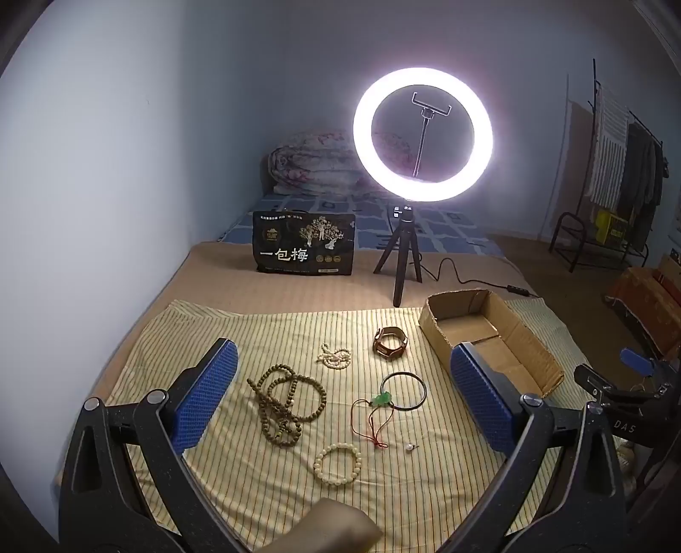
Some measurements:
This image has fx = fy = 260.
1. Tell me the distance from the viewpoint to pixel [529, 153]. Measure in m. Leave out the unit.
1.441
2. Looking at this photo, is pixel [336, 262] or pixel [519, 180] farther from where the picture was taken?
pixel [519, 180]
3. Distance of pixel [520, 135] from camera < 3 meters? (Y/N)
Y
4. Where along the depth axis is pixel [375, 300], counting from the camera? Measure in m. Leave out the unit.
0.539
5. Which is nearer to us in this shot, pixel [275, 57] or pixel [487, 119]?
pixel [487, 119]
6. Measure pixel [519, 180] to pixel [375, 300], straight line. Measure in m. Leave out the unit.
1.781
